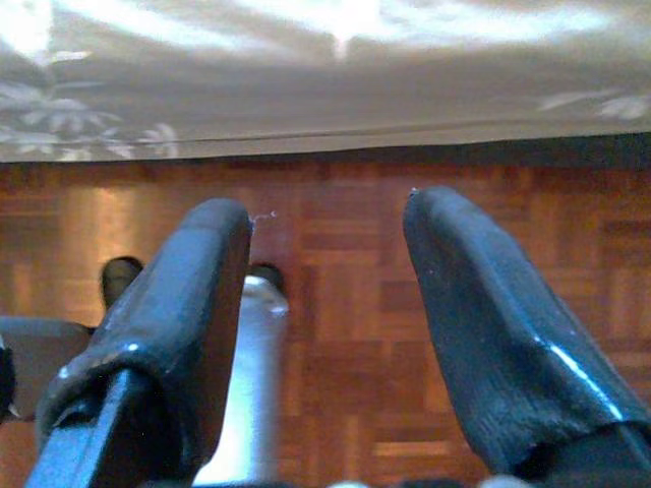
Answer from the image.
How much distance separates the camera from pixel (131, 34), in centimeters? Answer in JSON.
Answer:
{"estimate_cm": 28.1}
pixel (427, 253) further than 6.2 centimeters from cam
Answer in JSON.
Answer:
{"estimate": true}
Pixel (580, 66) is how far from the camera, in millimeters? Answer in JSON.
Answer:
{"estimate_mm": 331}
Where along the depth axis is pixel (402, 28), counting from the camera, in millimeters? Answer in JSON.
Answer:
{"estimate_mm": 280}
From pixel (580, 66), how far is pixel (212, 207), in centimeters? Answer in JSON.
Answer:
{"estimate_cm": 36.9}
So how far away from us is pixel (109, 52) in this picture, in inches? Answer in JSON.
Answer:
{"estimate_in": 11.6}
